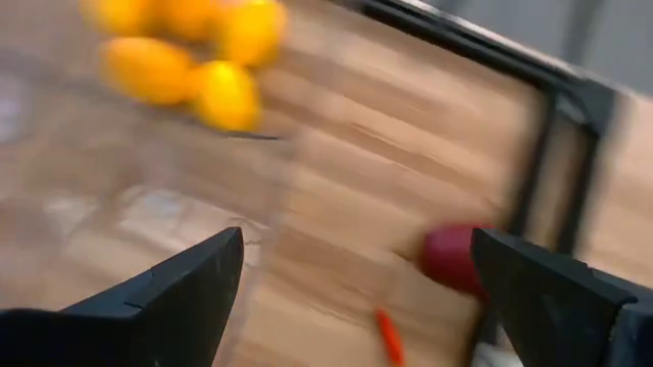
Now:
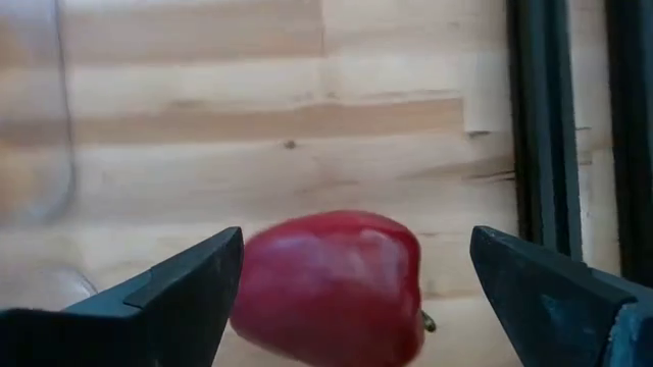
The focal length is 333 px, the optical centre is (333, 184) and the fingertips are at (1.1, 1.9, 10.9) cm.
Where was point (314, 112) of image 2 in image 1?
[420, 158]
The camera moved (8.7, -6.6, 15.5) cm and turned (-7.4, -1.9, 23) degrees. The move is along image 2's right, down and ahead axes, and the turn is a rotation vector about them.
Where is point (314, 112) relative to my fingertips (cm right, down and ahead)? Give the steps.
Match in image 1: (420, 158)
Lens distortion: small
With the camera's turn undone = (420, 158) rotated by (7.4, 1.9, -23) degrees = (408, 79)
Shift in x = 408 - 314 = 94 px
Pixels from centre = 408 - 333 = 75 px
Depth = (focal length * move right - pixels from centre * move ahead) / shift = (333 * 8.7 - 75 * 15.5) / 94 = (2897.1 - 1162.5) / 94 = 1734.6 / 94 = 18.5 cm
Right of the camera = (x - centre x) * depth / focal length = (314 - 333) * 18.5 / 333 = -1.1 cm
Down from the camera = (y - centre y) * depth / focal length = (112 - 184) * 18.5 / 333 = -4.0 cm
From the fingertips = (right, down, depth) - fingertips = (-1.1, -4.0, 18.5) - (1.1, 1.9, 10.9) = (-2.2, -5.9, 7.6) cm
Between the fingers? no
